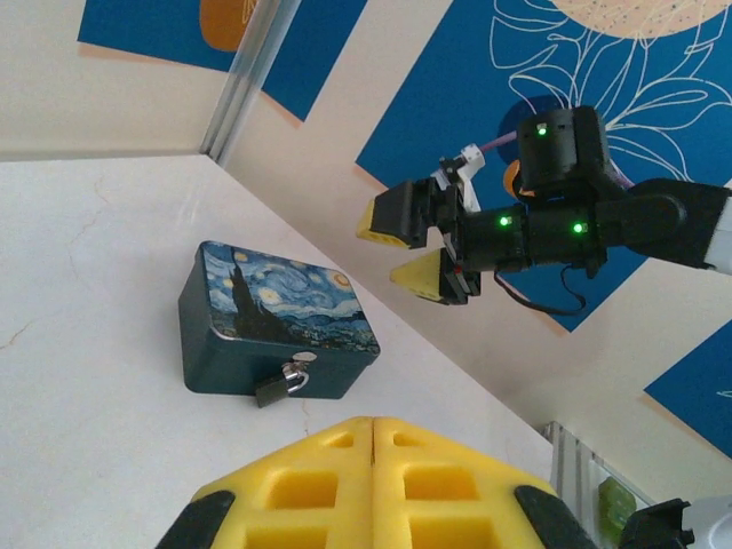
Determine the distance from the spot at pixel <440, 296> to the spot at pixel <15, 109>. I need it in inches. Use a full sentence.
As the crow flies, the spot at pixel <440, 296> to the spot at pixel <15, 109> is 20.2 in.

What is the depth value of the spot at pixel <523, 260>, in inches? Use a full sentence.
Relative to the camera, the spot at pixel <523, 260> sits at a depth of 15.2 in.

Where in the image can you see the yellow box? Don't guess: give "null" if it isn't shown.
null

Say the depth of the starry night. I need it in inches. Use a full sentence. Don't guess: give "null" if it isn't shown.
The distance from the camera to the starry night comes out to 16.0 in.

